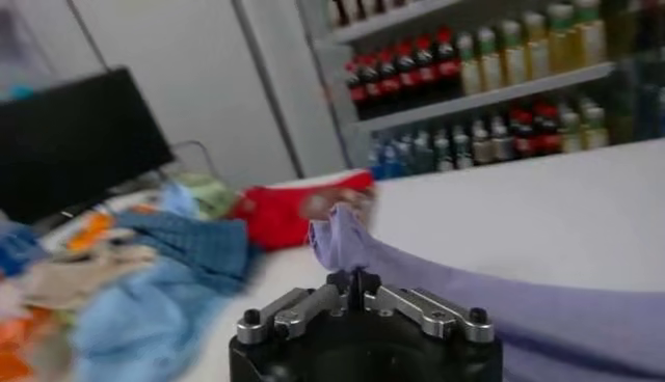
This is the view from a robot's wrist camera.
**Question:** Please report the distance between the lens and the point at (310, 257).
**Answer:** Approx. 50.0 cm.

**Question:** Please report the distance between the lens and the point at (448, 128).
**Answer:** Approx. 148.8 cm.

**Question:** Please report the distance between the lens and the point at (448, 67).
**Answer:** Approx. 122.5 cm.

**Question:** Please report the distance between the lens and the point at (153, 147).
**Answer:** Approx. 110.5 cm.

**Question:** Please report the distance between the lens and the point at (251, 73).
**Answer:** Approx. 210.6 cm.

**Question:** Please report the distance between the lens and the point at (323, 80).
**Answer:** Approx. 129.1 cm.

